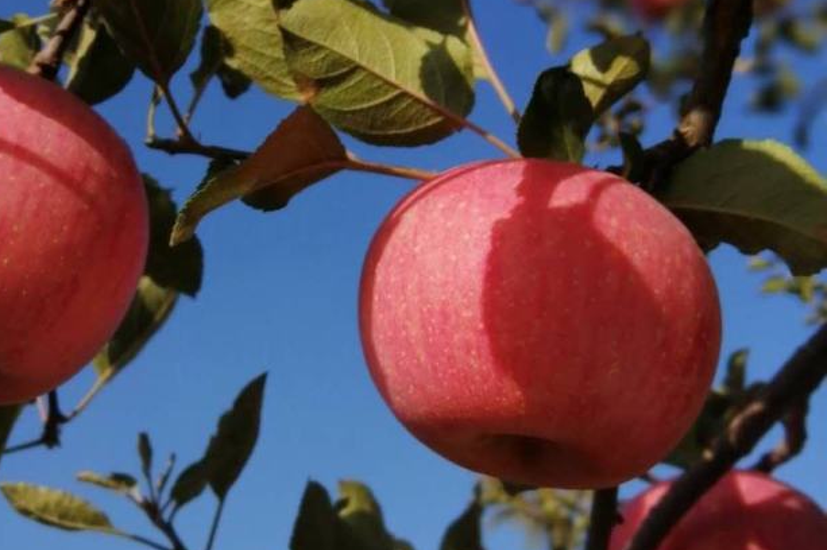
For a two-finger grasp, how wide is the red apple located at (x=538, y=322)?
The span of the red apple located at (x=538, y=322) from edge to edge is 8.1 centimeters.
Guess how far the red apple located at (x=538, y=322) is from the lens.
The camera is separated from the red apple located at (x=538, y=322) by 46.9 centimeters.
